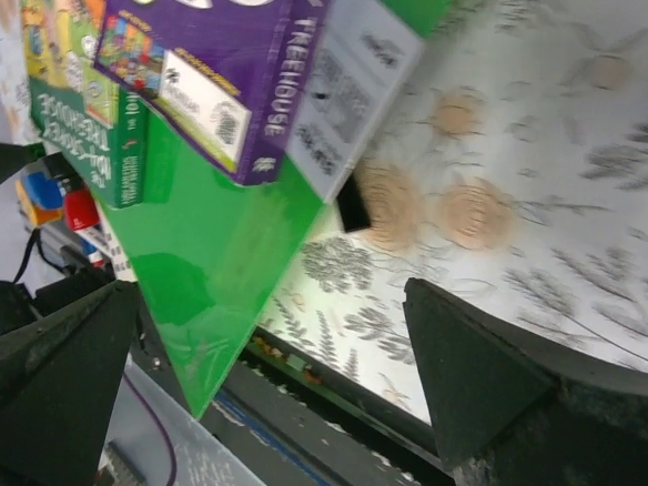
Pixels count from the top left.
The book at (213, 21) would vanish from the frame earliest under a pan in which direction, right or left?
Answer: Right
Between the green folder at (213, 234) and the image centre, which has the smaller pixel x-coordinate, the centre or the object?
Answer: The object
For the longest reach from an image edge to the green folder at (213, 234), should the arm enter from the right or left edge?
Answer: Right
